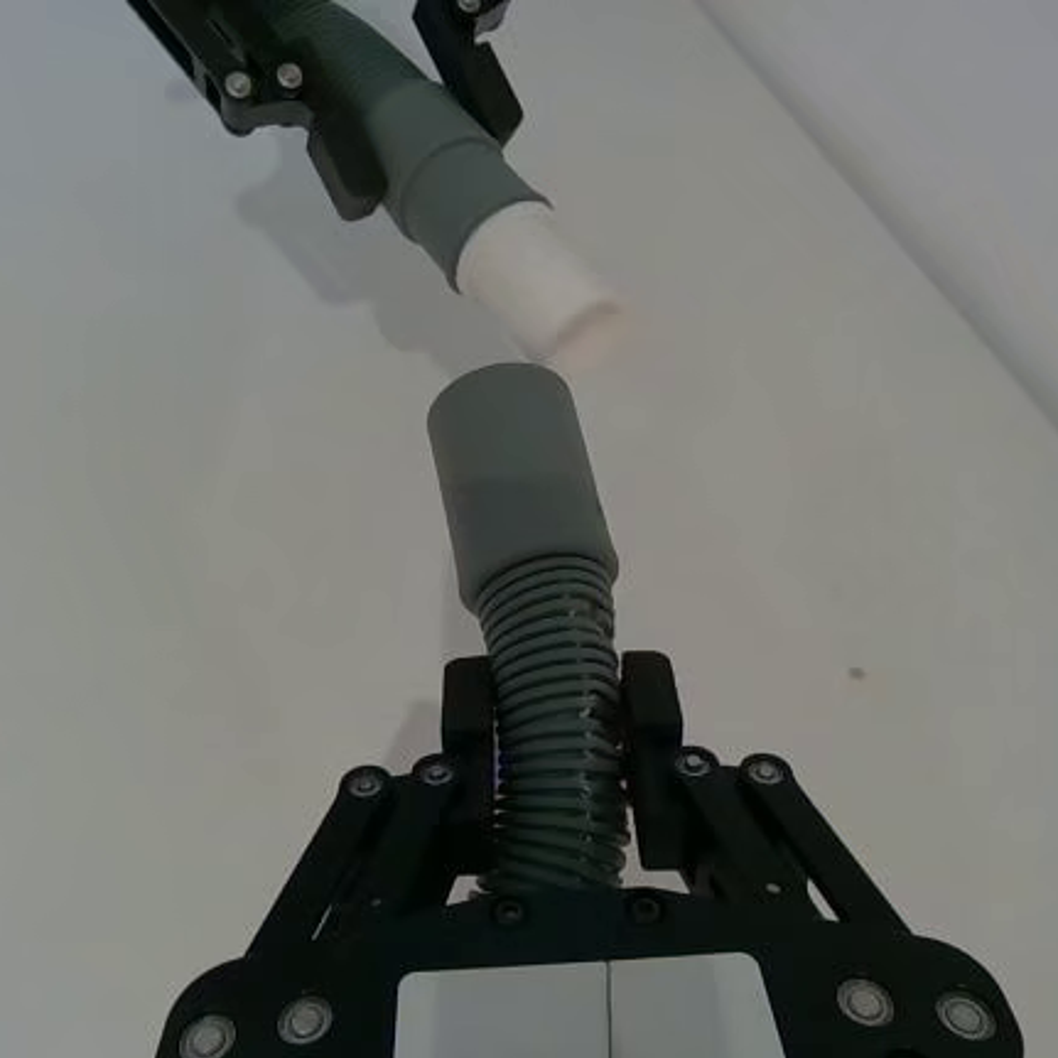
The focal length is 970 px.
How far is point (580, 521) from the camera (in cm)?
16.6
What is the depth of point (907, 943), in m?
0.112
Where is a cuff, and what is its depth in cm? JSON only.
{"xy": [519, 477], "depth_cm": 16.7}
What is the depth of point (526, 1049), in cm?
9.9
